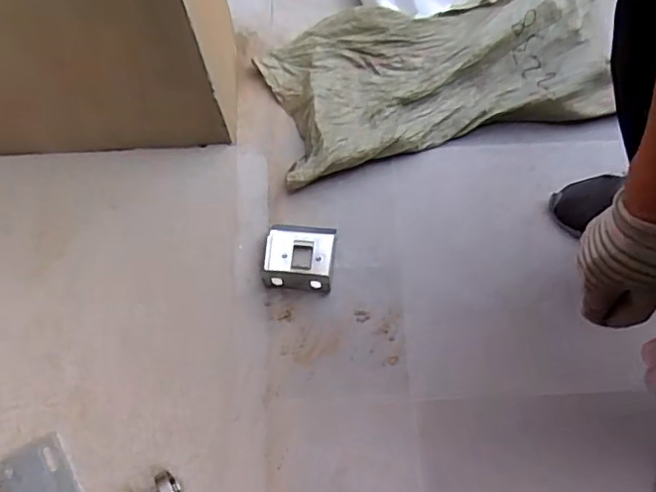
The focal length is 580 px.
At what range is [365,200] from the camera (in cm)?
88.4

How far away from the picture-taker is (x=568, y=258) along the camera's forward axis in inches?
32.14

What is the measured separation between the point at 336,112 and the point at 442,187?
203mm

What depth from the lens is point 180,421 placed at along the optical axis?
73.9cm

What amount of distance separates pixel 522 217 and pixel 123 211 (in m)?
0.583

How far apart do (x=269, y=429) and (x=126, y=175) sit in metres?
0.424

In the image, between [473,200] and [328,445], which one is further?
[473,200]

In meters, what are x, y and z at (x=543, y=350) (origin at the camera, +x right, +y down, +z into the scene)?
(0.295, 0.143, 0.777)

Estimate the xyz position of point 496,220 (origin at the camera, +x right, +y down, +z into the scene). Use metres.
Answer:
(0.253, -0.037, 0.863)

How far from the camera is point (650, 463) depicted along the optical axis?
0.701 meters

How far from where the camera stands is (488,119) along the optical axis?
91.7 centimetres

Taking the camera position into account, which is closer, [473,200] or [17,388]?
[17,388]

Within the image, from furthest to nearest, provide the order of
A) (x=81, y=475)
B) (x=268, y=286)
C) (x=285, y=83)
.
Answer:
(x=285, y=83) → (x=268, y=286) → (x=81, y=475)

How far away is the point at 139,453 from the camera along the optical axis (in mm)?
717

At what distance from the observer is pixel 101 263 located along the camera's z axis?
0.822 metres

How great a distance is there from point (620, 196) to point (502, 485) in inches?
16.38

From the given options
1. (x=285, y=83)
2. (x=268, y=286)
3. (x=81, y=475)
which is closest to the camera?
(x=81, y=475)

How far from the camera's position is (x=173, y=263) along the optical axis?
832 mm

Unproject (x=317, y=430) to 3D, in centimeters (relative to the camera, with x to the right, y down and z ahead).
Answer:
(-1.4, 24.1, 75.0)

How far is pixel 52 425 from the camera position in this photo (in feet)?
2.403

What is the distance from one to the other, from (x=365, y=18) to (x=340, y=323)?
490 millimetres

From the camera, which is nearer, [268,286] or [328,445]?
[328,445]

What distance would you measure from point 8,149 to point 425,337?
662mm
